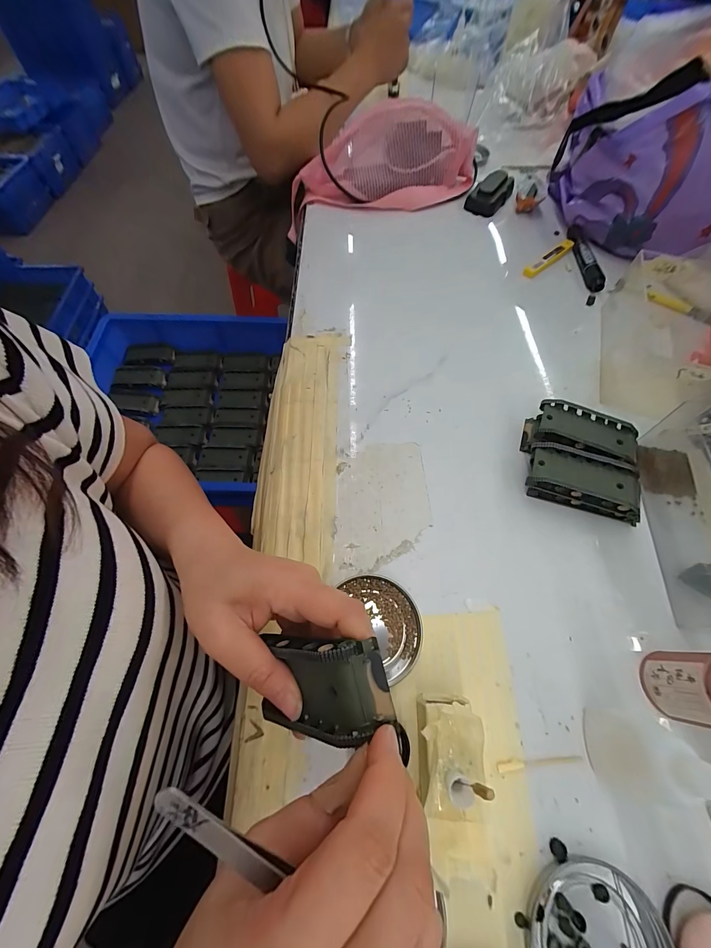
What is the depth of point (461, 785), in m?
0.189
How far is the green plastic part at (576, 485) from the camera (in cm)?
30.7
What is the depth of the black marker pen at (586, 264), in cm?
48.0
